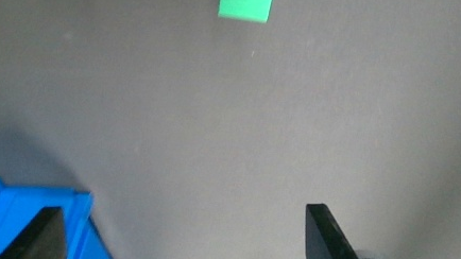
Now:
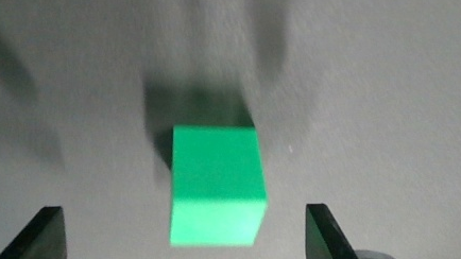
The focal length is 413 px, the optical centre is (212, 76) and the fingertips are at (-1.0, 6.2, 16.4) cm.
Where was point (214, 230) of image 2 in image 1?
[243, 5]
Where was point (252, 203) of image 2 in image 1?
out of view
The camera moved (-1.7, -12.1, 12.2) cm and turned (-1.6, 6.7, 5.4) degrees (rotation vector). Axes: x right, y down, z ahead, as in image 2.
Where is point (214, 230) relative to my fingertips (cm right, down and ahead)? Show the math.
Match in image 1: (243, 5)
Lens distortion: small
With the camera's turn undone = (243, 5) rotated by (1.6, -6.7, -5.4) degrees = (187, -7)
Disparity in y = -7 − 230 = -237 px
Pixels from centre = -7 − 76 = -83 px
Depth = (focal length × move down − pixels from centre × move ahead) ÷ disparity = (413 × (-12.1) − (-83) × 12.2) ÷ (-237) = (-4997.3 − (-1012.6)) ÷ (-237) = -3984.7 ÷ (-237) = 16.8 cm
Right of the camera = (x − centre x) × depth ÷ focal length = (214 − 212) × 16.8 ÷ 413 = 0.1 cm
Down from the camera = (y − centre y) × depth ÷ focal length = (230 − 76) × 16.8 ÷ 413 = 6.3 cm
From the fingertips = (right, down, depth) − fingertips = (0.1, 6.3, 16.8) − (-1.0, 6.2, 16.4) = (1.1, 0.1, 0.4) cm
Between the fingers? yes
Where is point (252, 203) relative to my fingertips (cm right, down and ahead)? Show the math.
Match in image 1: out of view, so can't triangulate
Depth ≈ 15.0 cm
Right of the camera = (x − centre x) × depth ÷ focal length = (252 − 212) × 15.0 ÷ 413 = 1.5 cm
Down from the camera = (y − centre y) × depth ÷ focal length = (203 − 76) × 15.0 ÷ 413 = 4.6 cm
From the fingertips = (right, down, depth) − fingertips = (1.5, 4.6, 15.0) − (-1.0, 6.2, 16.4) = (2.5, -1.6, -1.4) cm
Between the fingers? maybe
